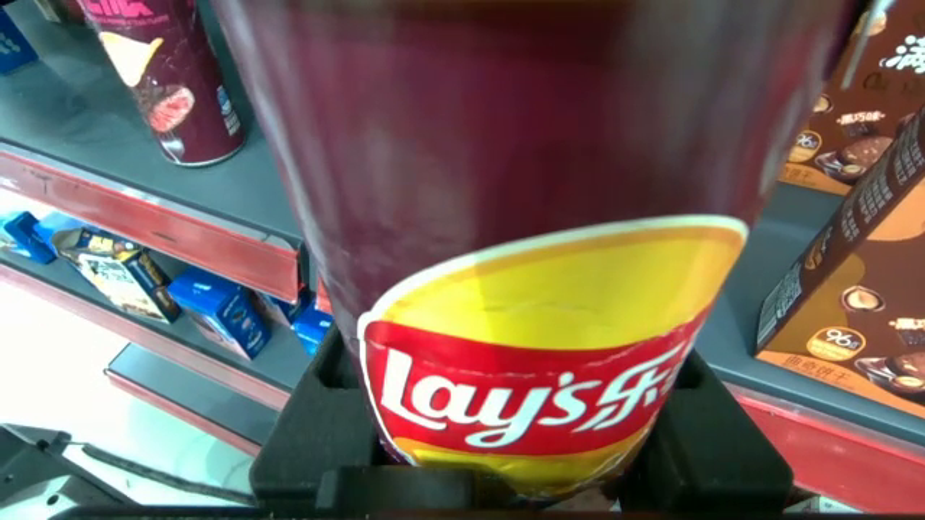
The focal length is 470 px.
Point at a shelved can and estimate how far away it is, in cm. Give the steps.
Location: (158, 74)
Edges: (132, 90), (210, 46)
Span in the image = √((210 - 132)² + (90 - 46)²) = 90 px
True span ≈ 6.0 cm
Distance from the camera = focal length · true span / span in the image = 470 · 6.0 / 90 = 31.3 cm
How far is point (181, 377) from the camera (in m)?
1.133
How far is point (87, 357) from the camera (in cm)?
122.7
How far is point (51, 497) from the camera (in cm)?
33.1
